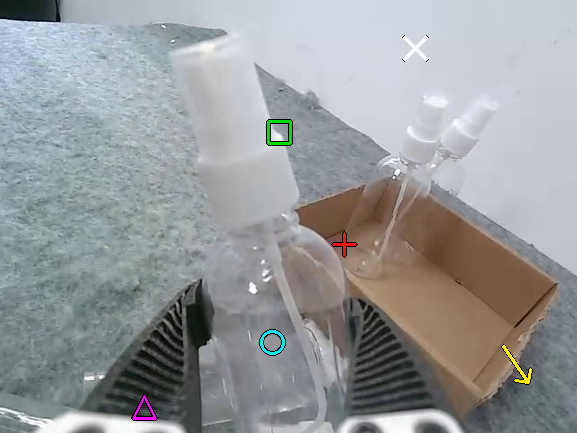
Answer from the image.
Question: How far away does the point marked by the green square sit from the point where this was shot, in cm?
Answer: about 50.3 cm

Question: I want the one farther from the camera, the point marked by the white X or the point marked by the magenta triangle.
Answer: the point marked by the white X

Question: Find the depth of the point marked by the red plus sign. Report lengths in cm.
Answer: about 35.3 cm

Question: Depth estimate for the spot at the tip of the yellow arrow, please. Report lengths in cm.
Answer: about 28.3 cm

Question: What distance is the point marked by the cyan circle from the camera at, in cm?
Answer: about 10.6 cm

